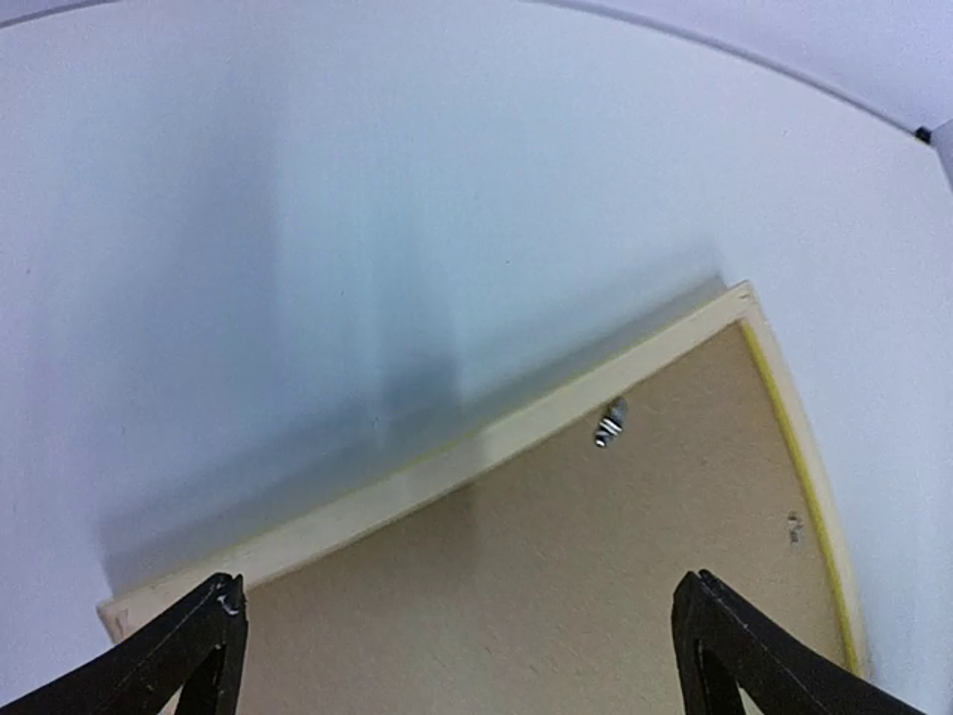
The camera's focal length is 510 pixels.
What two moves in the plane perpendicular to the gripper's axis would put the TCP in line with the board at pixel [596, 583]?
It's 60mm right and 94mm down.
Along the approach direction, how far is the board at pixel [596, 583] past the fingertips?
79mm from the fingertips.
